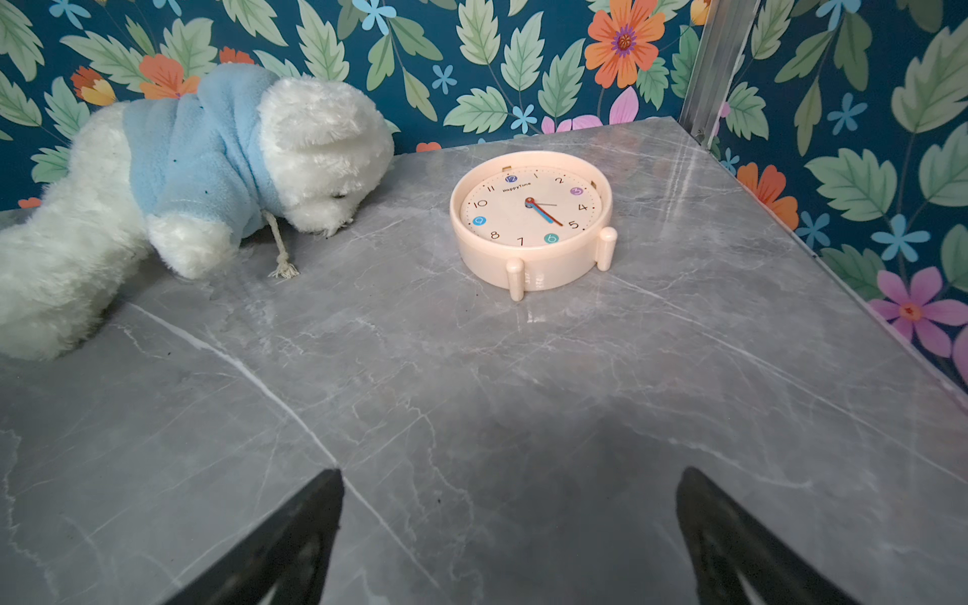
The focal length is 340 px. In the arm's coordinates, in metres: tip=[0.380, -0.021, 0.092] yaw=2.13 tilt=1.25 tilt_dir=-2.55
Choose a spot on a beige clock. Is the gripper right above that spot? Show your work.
Beige clock: pixel (531, 220)
Where the gripper would land: (518, 550)
Error right in the picture ≈ 0.018 m
Error up in the picture ≈ 0.180 m
Picture right, in the arm's axes = (cos(yaw), sin(yaw)) = (cos(2.13), sin(2.13)) = (-0.531, 0.848)
Picture up, in the arm's axes = (-sin(yaw), cos(yaw)) = (-0.848, -0.531)
Move = error right × picture right + error up × picture up = 0.018 × (-0.531, 0.848) + 0.180 × (-0.848, -0.531) = (-0.162, -0.080) m
New position = tip + move = (0.380, -0.021) + (-0.162, -0.080) = (0.218, -0.101) m
Distance to move = √((-0.162)² + (-0.080)²) = 0.181 m
Lined up (within 0.02 m)? 0.181 ≥ 0.02, so no
